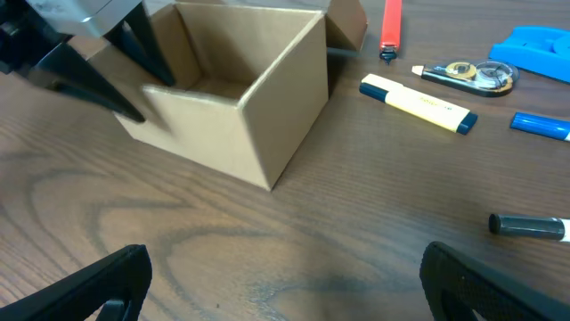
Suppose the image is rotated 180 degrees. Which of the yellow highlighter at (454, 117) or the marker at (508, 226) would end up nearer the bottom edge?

The yellow highlighter.

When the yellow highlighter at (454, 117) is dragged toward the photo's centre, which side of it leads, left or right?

Left.

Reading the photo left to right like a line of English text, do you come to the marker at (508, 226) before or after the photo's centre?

After.

